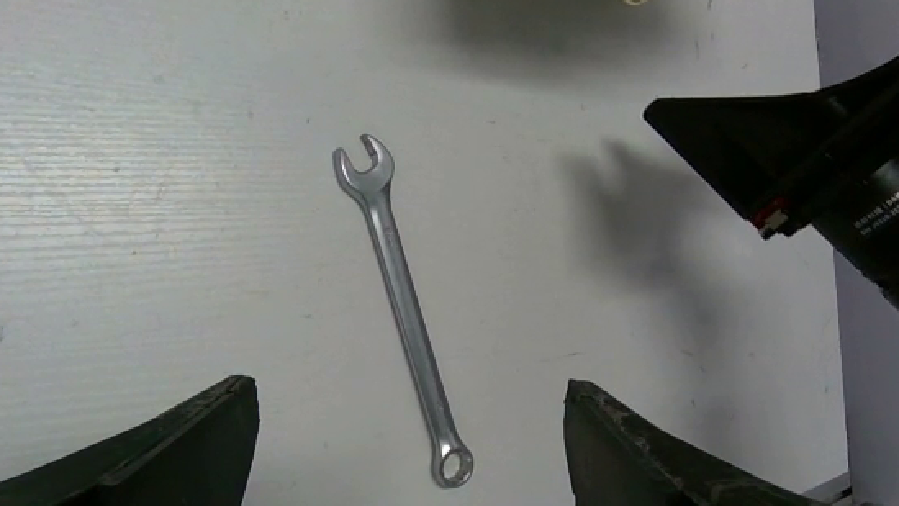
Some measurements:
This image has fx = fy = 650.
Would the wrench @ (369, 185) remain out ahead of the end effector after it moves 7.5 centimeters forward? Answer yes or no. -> Yes.
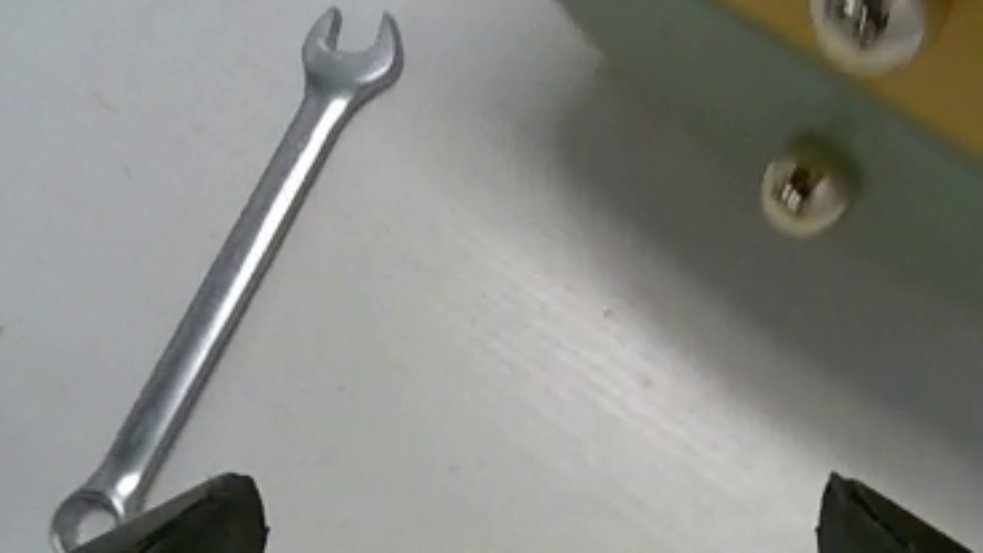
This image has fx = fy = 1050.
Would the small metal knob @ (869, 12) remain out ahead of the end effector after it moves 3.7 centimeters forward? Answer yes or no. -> Yes.
